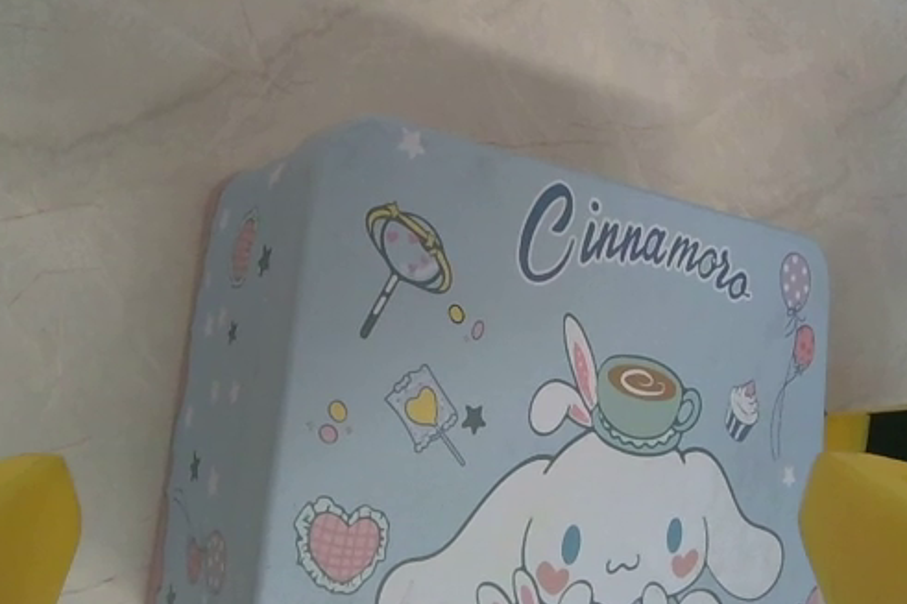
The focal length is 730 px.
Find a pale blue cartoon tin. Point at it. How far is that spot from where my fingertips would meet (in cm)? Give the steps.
Where the fingertips would meet: pixel (438, 493), depth ≈ 9.3 cm
Pale blue cartoon tin: pixel (503, 405), depth ≈ 15.0 cm
Forward = object depth − fingertip depth = 15.0 − 9.3 = 5.7 cm
Right of the fingertips ≈ 1.4 cm
Down from the fingertips ≈ 0.4 cm
Total distance = √(forward² + right² + down²) = √(5.7² + 1.4² + 0.4²) = 5.9 cm
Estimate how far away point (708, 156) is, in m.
0.32
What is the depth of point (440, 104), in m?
0.24
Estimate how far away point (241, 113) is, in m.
0.20
